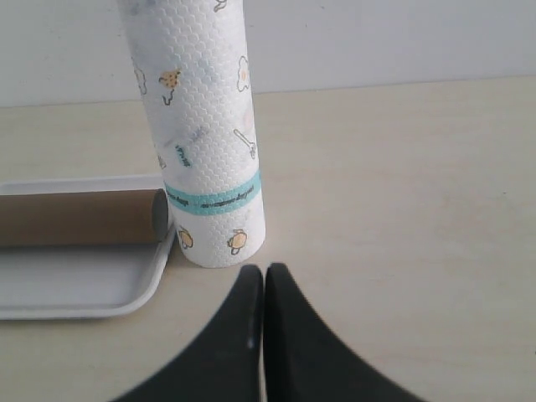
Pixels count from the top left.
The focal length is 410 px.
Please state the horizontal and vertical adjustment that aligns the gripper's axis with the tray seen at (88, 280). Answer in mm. Left: 154 mm, down: 135 mm.
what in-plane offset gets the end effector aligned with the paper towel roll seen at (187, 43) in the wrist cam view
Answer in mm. Left: 47 mm, up: 64 mm.
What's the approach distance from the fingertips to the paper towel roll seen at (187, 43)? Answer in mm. Roughly 170 mm.
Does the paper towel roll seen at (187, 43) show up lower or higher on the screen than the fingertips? Higher.
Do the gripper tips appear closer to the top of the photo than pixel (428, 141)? No.
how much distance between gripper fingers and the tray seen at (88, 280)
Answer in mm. Roughly 296 mm.
